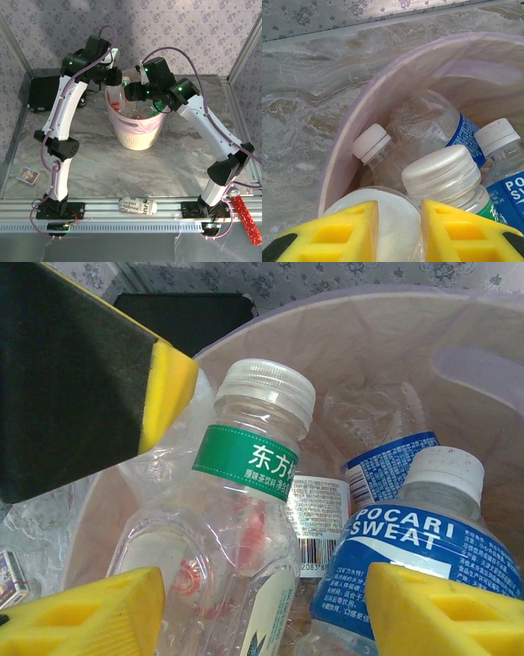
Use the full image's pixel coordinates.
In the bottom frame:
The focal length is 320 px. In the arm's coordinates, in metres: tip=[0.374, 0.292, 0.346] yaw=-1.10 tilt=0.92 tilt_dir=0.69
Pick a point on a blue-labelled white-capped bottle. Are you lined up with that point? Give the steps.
Blue-labelled white-capped bottle: at (410, 549)
Going straight down, the gripper lands at: (284, 585)
Error right in the image ≈ 0.043 m
Error up in the image ≈ 0.010 m
Image right, in the arm's axes = (cos(yaw), sin(yaw)) = (cos(-1.10), sin(-1.10)) = (0.454, -0.891)
Image up, in the arm's axes = (-sin(yaw), cos(yaw)) = (0.891, 0.454)
Move = error right · image right + error up · image up = 0.043 · (0.454, -0.891) + 0.010 · (0.891, 0.454) = (0.028, -0.034) m
Target = tip + move = (0.374, 0.292) + (0.028, -0.034) = (0.402, 0.258) m
Distance to move = √(0.028² + (-0.034)²) = 0.044 m
Lined up (within 0.02 m)? 0.044 ≥ 0.02, so no
